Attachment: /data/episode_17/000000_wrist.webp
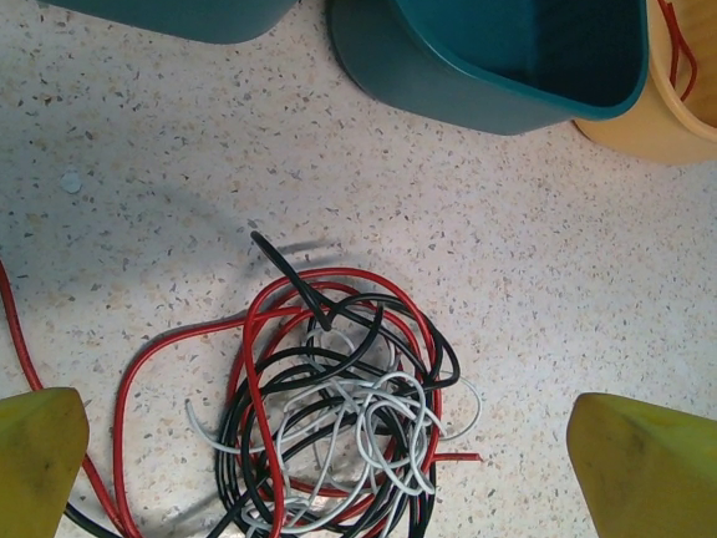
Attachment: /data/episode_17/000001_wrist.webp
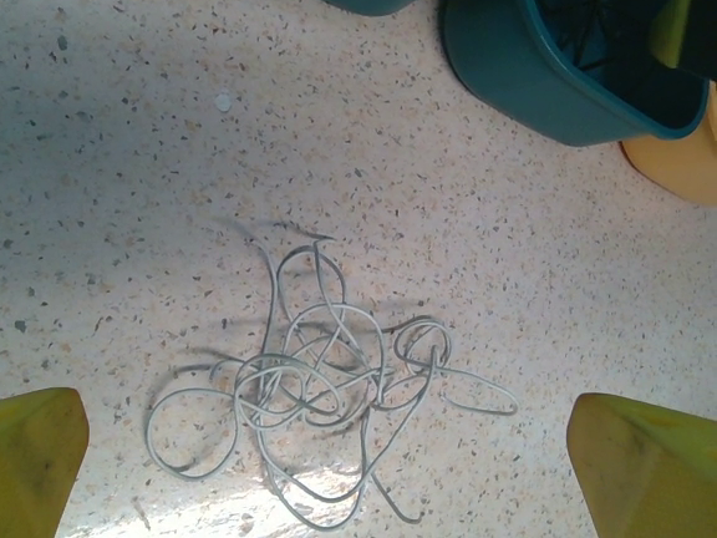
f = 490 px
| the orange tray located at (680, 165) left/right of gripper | Right. |
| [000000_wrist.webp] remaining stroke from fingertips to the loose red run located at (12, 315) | 6.5 centimeters. |
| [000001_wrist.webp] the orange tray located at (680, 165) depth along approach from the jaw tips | 24.5 centimeters. |
